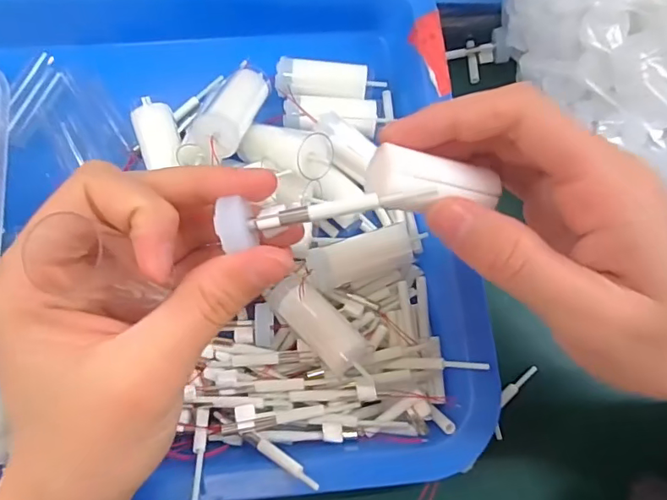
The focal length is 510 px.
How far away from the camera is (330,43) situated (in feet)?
0.99

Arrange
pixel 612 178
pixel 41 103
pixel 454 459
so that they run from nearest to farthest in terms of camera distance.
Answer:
pixel 612 178 < pixel 454 459 < pixel 41 103

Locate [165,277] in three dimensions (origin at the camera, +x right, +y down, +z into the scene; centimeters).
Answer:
(-4.9, 0.8, 14.9)

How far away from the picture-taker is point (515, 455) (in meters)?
0.24

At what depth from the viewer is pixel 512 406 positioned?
0.796ft

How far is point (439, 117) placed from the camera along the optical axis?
15.6 cm

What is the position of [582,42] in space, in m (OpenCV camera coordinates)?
(0.121, -0.101, 0.247)

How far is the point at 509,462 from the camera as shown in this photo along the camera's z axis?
236 mm

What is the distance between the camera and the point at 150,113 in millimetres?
254

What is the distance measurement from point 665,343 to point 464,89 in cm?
21.8

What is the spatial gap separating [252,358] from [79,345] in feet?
0.34

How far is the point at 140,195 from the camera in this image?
14.6cm

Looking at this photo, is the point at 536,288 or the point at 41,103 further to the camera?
the point at 41,103

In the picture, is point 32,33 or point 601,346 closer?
point 601,346

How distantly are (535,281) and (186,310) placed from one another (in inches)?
4.02

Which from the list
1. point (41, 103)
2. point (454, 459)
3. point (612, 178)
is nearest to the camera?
point (612, 178)

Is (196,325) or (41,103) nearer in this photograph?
(196,325)

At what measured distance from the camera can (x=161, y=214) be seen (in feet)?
0.48

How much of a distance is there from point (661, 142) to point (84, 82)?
291 mm

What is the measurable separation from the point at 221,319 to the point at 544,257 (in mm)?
97

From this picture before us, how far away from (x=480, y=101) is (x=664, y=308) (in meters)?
0.08

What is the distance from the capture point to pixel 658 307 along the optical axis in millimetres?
142

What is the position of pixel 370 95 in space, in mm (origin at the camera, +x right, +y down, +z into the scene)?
(21, -86, 281)
